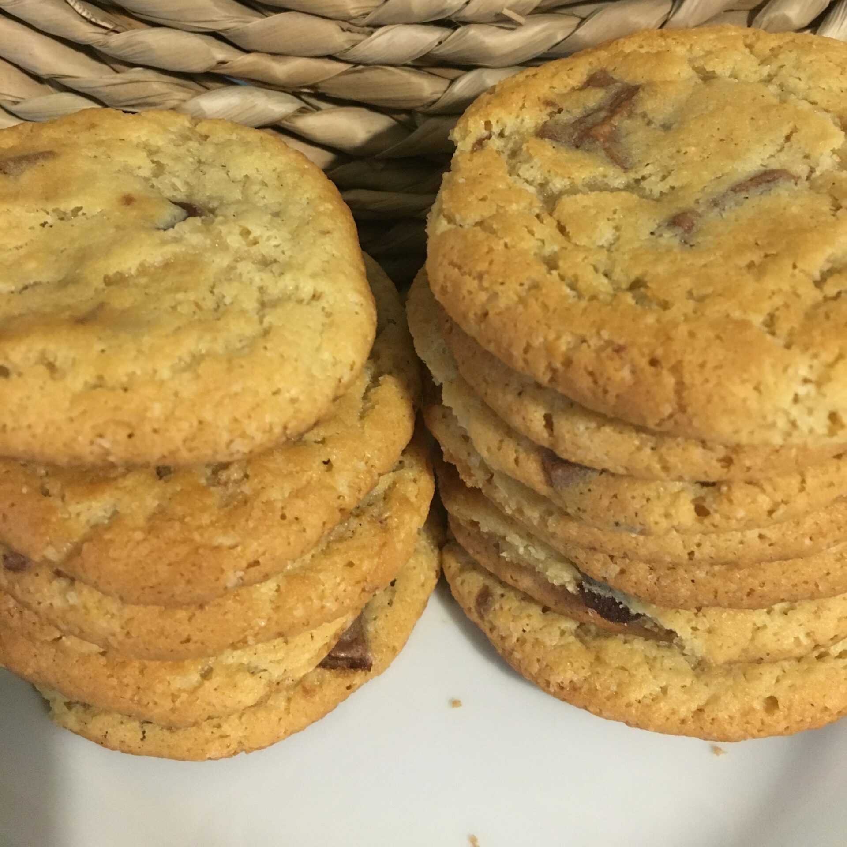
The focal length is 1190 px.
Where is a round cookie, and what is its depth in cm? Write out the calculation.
Position in the image: (283, 701)
Opposite edges: (103, 745), (432, 590)
Apparent size = √((432 - 103)² + (745 - 590)²) = 364 px
Actual size ≈ 6.2 cm
Distance from the camera = focal length × actual size / apparent size = 1190 × 6.2 / 364 = 20.3 cm
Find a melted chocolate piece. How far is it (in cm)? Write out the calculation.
Position in the image: (738, 188)
Opposite edges: (668, 225), (788, 171)
Apparent size = √((788 - 668)² + (225 - 171)²) = 132 px
Actual size ≈ 2.0 cm
Distance from the camera = focal length × actual size / apparent size = 1190 × 2.0 / 132 = 18.0 cm
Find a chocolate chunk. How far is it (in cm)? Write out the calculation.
Position in the image: (595, 121)
Opposite edges: (557, 143), (639, 87)
Apparent size = √((639 - 557)² + (143 - 87)²) = 99 px
Actual size ≈ 1.6 cm
Distance from the camera = focal length × actual size / apparent size = 1190 × 1.6 / 99 = 19.2 cm
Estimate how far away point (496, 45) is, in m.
0.21
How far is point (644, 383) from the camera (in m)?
0.16
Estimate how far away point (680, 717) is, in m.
0.20
